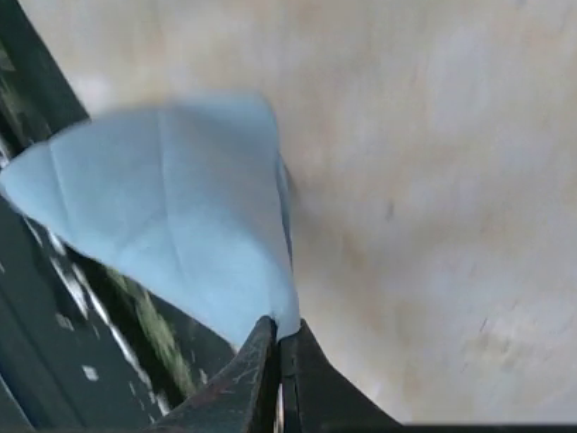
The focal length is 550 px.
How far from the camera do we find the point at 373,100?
0.211 meters

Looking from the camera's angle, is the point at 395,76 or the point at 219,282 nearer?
the point at 219,282

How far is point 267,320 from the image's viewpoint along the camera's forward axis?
136mm

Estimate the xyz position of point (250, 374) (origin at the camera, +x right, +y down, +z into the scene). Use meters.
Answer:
(-0.007, 0.029, 0.099)

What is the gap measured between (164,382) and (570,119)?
0.654 feet

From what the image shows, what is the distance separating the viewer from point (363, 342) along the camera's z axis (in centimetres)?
22.0

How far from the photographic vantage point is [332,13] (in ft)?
0.695

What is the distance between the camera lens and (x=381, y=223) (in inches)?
8.43

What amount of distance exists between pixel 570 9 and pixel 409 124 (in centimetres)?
6.7

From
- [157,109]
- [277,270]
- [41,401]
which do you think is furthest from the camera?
[41,401]

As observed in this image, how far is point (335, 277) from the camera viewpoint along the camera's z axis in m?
0.220

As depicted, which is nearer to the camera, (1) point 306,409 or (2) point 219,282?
(1) point 306,409

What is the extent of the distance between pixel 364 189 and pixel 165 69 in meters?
0.094

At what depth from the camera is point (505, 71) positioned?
0.655 ft

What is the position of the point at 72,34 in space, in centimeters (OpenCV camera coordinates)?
(-9.0, -7.6, 23.7)

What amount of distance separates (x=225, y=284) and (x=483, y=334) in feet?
0.357

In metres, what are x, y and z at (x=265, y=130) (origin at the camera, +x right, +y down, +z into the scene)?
(-0.009, -0.034, 0.221)

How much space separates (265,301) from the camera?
149 millimetres

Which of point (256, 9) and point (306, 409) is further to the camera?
point (256, 9)

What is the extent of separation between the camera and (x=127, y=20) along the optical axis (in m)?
0.231

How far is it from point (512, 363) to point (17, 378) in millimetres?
219

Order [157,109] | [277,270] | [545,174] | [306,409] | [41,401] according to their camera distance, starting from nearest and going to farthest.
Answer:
[306,409], [277,270], [545,174], [157,109], [41,401]

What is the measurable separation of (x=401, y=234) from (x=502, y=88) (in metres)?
0.064
